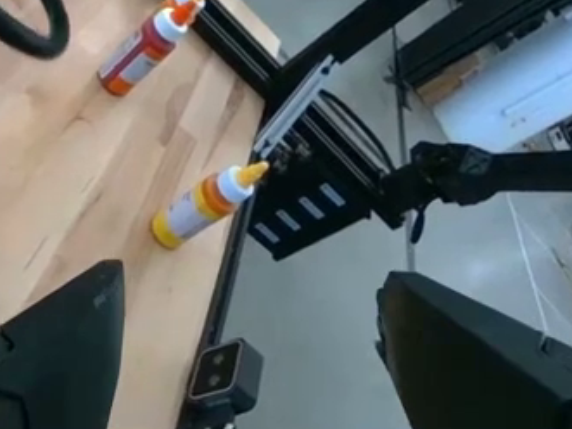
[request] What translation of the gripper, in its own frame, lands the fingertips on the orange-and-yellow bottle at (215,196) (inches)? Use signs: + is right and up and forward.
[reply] -0.2, -3.8, 12.4
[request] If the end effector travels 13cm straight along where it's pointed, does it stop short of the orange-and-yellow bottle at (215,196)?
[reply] Yes.
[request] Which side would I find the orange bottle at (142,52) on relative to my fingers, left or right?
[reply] left
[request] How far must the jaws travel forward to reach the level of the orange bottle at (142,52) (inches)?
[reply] 15.9
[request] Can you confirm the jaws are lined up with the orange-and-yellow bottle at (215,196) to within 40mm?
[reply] No.
